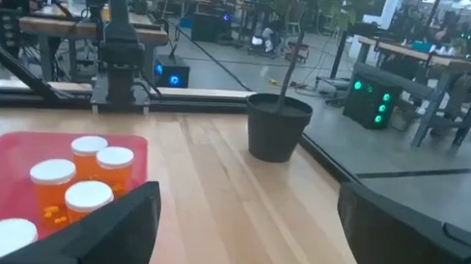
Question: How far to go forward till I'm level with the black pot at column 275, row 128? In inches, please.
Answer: about 16.5 in

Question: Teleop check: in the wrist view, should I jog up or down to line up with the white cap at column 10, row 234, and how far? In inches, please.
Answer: down: 3.8 in

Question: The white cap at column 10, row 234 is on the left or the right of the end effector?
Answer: left

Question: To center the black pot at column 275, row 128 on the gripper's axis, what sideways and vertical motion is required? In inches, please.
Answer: right: 3.3 in, down: 3.7 in

